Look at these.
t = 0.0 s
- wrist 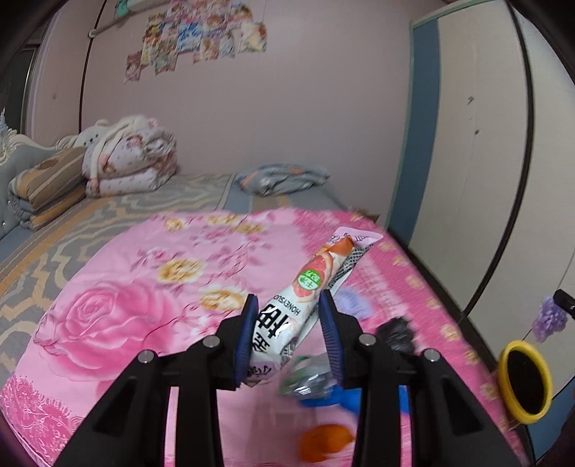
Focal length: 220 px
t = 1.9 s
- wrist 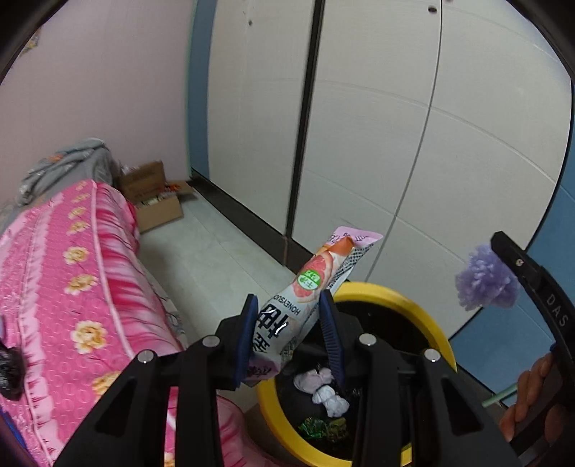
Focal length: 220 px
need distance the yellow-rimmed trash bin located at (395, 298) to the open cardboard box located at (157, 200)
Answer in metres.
1.383m
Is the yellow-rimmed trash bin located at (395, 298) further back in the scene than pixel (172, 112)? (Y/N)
N
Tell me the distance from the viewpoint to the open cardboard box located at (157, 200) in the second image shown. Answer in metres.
1.203m
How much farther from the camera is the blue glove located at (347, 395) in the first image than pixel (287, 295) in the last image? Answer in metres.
0.109m
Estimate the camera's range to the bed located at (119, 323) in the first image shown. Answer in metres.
0.283m
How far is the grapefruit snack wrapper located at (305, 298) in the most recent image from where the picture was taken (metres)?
0.111m
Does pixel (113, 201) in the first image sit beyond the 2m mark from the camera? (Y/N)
N
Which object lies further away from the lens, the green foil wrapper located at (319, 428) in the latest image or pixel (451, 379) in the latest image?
the green foil wrapper located at (319, 428) in the latest image
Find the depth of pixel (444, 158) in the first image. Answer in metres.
1.043m
